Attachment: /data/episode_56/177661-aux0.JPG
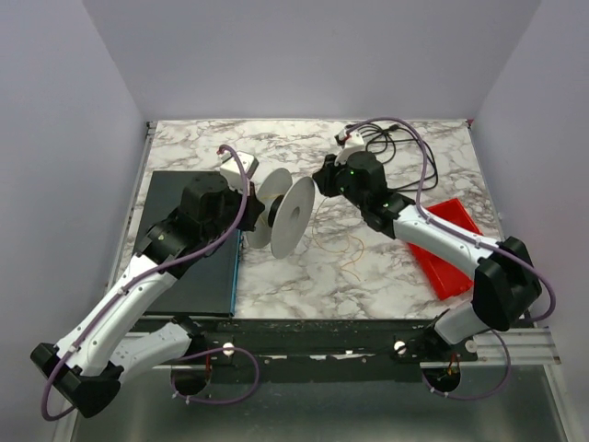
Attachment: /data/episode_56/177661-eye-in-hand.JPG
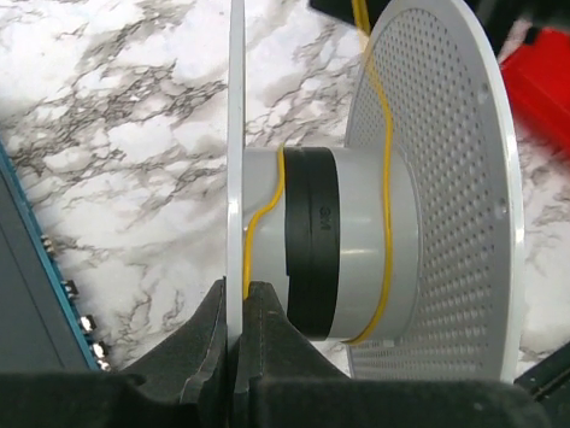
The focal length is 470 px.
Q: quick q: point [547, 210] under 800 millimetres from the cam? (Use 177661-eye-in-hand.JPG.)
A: Yes.
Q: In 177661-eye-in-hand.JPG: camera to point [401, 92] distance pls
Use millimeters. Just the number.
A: 173
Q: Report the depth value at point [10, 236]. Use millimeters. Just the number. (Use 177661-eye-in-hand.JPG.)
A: 343
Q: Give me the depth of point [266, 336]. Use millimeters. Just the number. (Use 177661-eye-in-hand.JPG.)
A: 96
